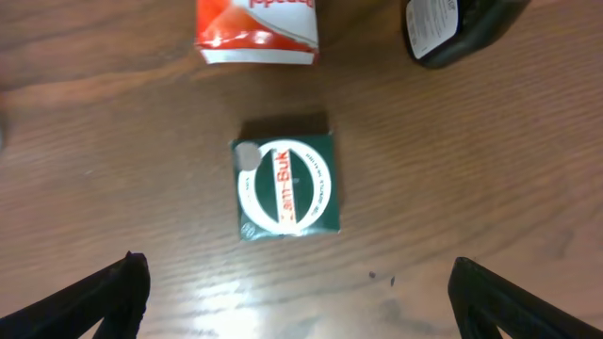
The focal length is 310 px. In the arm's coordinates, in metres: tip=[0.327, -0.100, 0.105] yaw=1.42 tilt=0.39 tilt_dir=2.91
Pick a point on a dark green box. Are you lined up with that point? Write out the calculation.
Dark green box: at (285, 180)
Where the gripper would land: (293, 220)
Offset right in the image ≈ -0.005 m
Offset up in the image ≈ 0.025 m
Image right, in the arm's axes = (cos(yaw), sin(yaw)) = (cos(1.42), sin(1.42)) = (0.150, 0.989)
Image up, in the arm's axes = (-sin(yaw), cos(yaw)) = (-0.989, 0.150)
Move = offset right * image right + offset up * image up = -0.005 * (0.150, 0.989) + 0.025 * (-0.989, 0.150) = (-0.025, -0.001) m
Target = tip + move = (0.327, -0.100) + (-0.025, -0.001) = (0.302, -0.101) m
Distance to move = sqrt((-0.025)^2 + (-0.001)^2) = 0.025 m
Lined up (within 0.02 m)? 0.025 >= 0.02, so no
